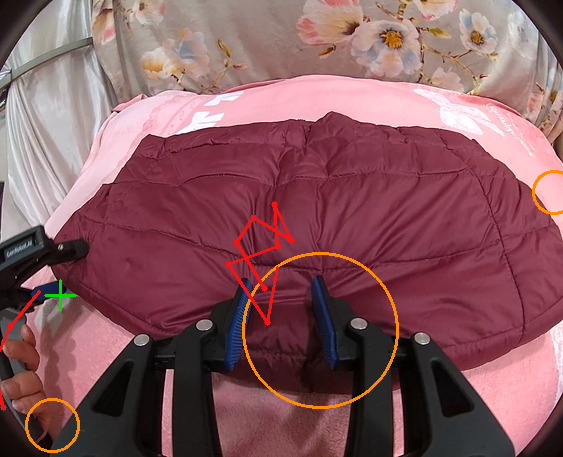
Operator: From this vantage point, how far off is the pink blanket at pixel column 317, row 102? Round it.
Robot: About 39 cm.
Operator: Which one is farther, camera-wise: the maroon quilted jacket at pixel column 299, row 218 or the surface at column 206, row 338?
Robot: The maroon quilted jacket at pixel column 299, row 218.
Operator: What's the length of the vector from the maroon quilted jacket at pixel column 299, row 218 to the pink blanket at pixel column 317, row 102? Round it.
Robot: About 37 cm.
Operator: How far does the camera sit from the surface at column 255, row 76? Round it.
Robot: About 54 cm.
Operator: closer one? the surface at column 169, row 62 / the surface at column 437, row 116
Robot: The surface at column 437, row 116.
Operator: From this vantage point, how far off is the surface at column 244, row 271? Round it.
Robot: About 13 cm.
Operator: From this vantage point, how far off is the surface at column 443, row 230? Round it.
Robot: About 12 cm.
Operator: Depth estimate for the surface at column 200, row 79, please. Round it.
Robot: About 55 cm.
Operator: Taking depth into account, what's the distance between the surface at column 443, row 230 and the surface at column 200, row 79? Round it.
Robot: About 76 cm.
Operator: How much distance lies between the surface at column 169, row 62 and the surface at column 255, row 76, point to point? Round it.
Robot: About 30 cm.
